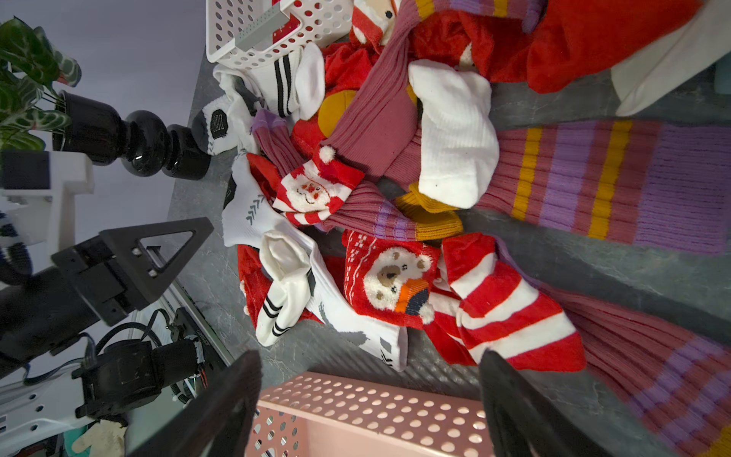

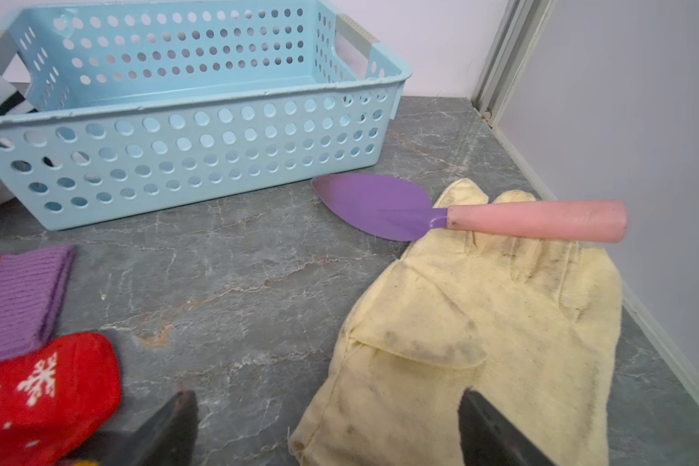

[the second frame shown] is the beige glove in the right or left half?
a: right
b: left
a

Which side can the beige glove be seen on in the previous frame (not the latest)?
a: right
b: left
b

